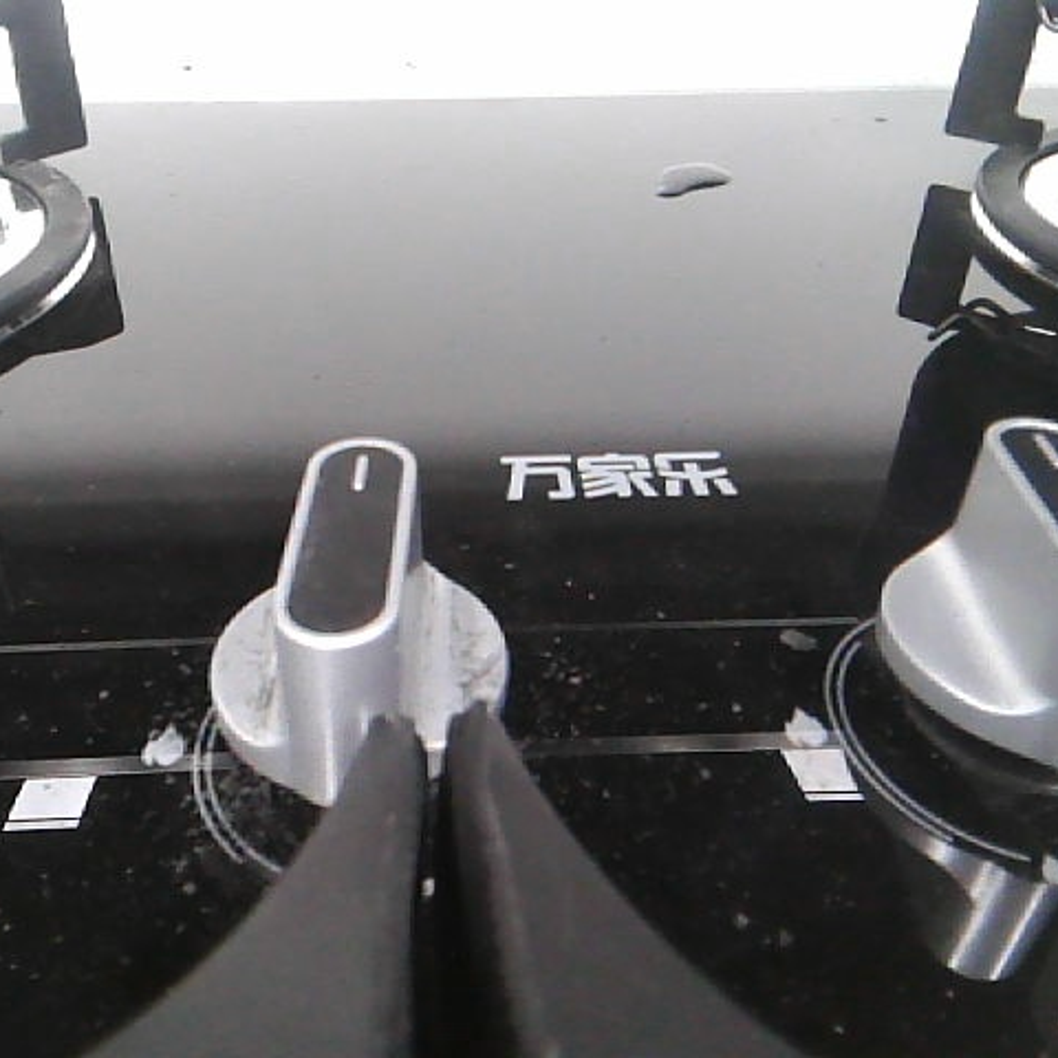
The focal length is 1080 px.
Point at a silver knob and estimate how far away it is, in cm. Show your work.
Pixel: (1010, 622)
Edges: (1008, 419), (1008, 750)
Size in the image = 750 − 419 = 331 px
Actual size ≈ 4.7 cm
Depth = focal length × actual size ÷ size in the image = 1080 × 4.7 ÷ 331 = 15.3 cm
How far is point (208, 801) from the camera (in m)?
0.16
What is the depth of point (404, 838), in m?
0.08
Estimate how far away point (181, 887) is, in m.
0.15
